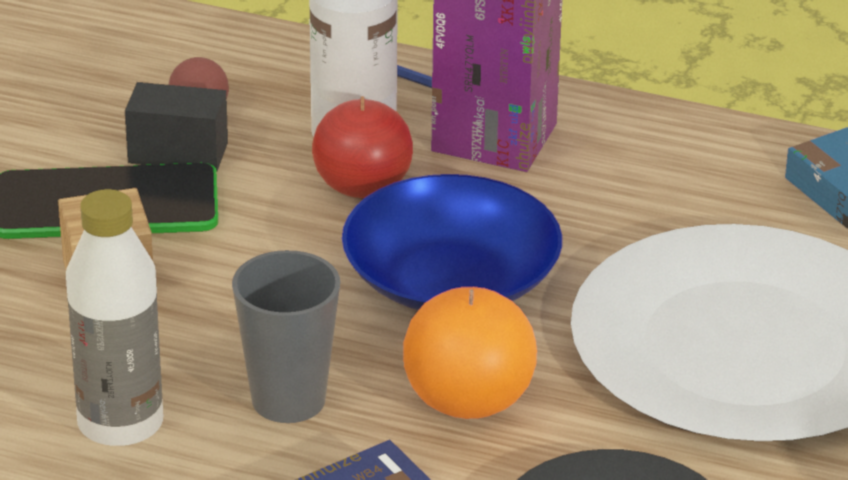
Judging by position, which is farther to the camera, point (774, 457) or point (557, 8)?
point (557, 8)

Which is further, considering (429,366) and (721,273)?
(721,273)

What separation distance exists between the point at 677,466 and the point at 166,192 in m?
0.439

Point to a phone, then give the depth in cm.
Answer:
(156, 186), 197.7 cm

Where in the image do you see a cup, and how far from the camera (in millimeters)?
[287,331], 1736 millimeters

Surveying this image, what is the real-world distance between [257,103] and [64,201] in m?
0.232

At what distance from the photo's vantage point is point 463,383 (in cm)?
174.9

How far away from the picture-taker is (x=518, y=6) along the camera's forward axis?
193.3 cm

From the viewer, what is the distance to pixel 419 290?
6.209ft

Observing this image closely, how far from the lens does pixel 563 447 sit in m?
1.773

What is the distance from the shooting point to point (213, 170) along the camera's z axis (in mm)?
1993

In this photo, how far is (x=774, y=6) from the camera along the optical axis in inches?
136.78

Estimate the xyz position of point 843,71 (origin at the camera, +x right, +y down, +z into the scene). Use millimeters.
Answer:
(485, -195, 3360)

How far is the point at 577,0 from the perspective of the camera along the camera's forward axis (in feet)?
11.419

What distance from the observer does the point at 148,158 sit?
2.007m

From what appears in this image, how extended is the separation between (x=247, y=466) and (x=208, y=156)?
314 millimetres

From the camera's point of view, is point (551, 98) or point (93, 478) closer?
point (93, 478)

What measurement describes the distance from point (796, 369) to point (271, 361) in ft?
1.101

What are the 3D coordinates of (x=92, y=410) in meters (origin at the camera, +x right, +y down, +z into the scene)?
(-0.201, 0.103, 1.758)
